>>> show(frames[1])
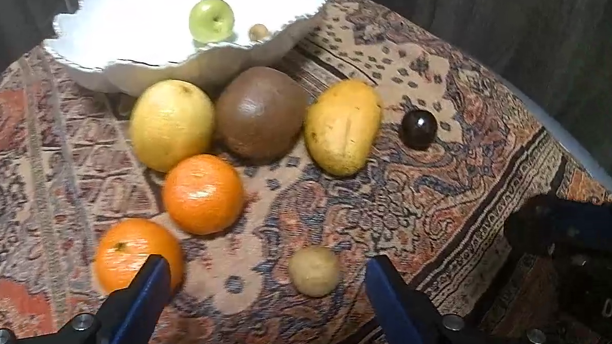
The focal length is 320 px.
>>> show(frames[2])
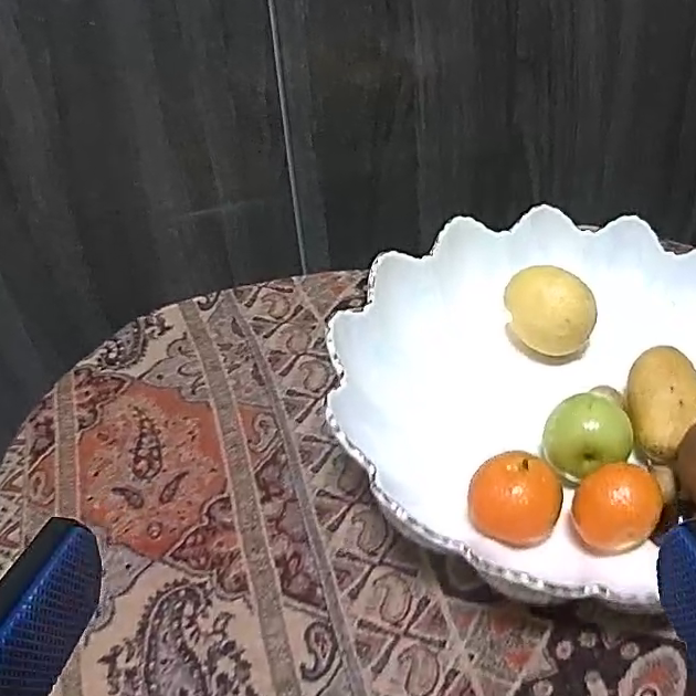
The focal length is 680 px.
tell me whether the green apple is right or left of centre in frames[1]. left
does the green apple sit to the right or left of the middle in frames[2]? right
